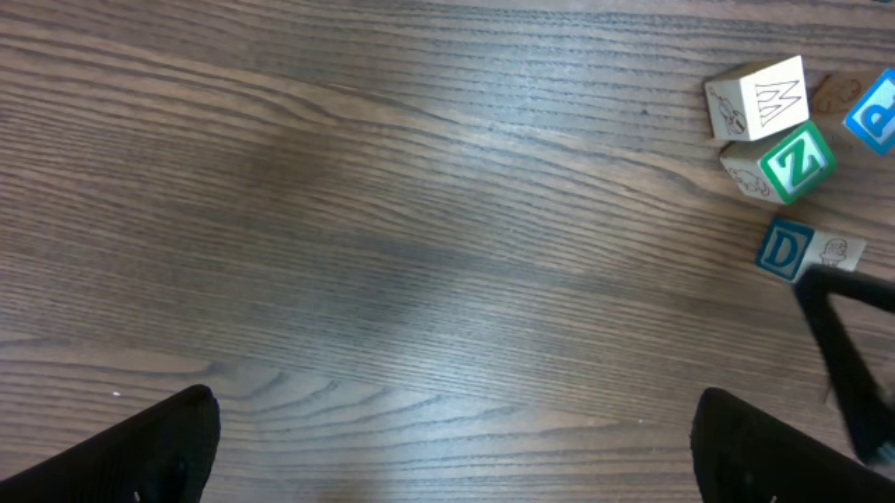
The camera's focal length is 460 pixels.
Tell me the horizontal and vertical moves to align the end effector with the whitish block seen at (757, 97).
Right by 14.2 cm; up by 4.6 cm.
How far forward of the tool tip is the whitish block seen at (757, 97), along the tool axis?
Around 14.7 cm.
